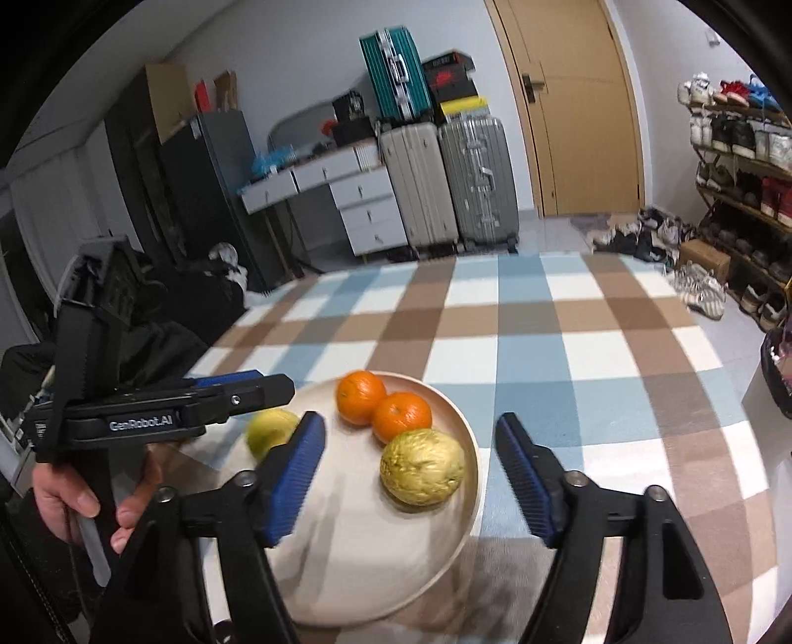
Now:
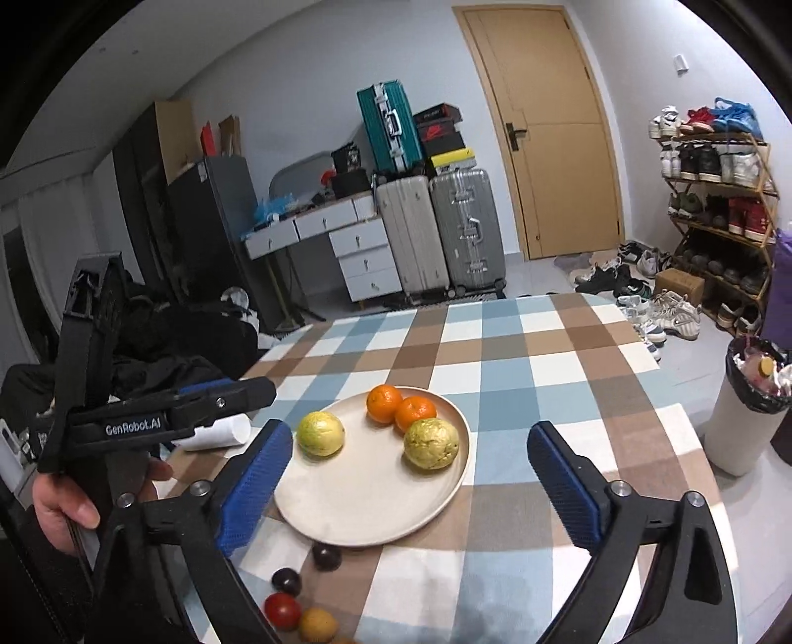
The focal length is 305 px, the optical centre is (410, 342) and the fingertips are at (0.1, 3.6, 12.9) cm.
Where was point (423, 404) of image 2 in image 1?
[412, 407]
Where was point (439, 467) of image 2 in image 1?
[437, 501]
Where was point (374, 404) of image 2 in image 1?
[345, 400]
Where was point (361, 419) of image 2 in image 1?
[333, 416]
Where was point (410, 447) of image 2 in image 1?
[391, 472]
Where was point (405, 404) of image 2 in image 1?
[386, 406]
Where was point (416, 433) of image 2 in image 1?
[399, 452]
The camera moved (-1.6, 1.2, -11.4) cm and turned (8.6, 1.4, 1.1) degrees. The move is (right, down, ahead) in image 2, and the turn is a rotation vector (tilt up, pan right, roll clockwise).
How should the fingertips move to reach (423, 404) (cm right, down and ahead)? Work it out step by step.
Same point in image 1: (412, 407)
Lens distortion: small
With the camera's turn undone = (412, 407) rotated by (-8.6, -1.4, -1.1) degrees = (406, 457)
Disparity in y = 457 - 404 = 53 px
Pixels from centre = 457 - 342 = 115 px
Depth = (focal length * move down - pixels from centre * move ahead) / disparity = (305 * 1.2 - 115 * (-11.4)) / 53 = (366 - (-1311)) / 53 = 1677 / 53 = 31.6 cm
Right of the camera = (x - centre x) * depth / focal length = (423 - 410) * 31.6 / 305 = 1.3 cm
Down from the camera = (y - centre y) * depth / focal length = (404 - 342) * 31.6 / 305 = 6.4 cm
From the fingertips = (right, down, depth) - fingertips = (1.3, 6.4, 31.6) - (0.1, 3.6, 12.9) = (1.2, 2.8, 18.7) cm
Would the fingertips close on that exact spot? no
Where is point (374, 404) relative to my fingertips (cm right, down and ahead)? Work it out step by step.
Same point in image 1: (345, 400)
Lens distortion: small
With the camera's turn undone = (345, 400) rotated by (-8.6, -1.4, -1.1) degrees = (336, 451)
Disparity in y = 451 - 404 = 47 px
Pixels from centre = 451 - 342 = 109 px
Depth = (focal length * move down - pixels from centre * move ahead) / disparity = (305 * 1.2 - 109 * (-11.4)) / 47 = (366 - (-1242.6)) / 47 = 1608.6 / 47 = 34.2 cm
Right of the camera = (x - centre x) * depth / focal length = (374 - 410) * 34.2 / 305 = -4.0 cm
Down from the camera = (y - centre y) * depth / focal length = (404 - 342) * 34.2 / 305 = 7.0 cm
From the fingertips = (right, down, depth) - fingertips = (-4.0, 7.0, 34.2) - (0.1, 3.6, 12.9) = (-4.1, 3.4, 21.3) cm
Would the fingertips close on that exact spot? no
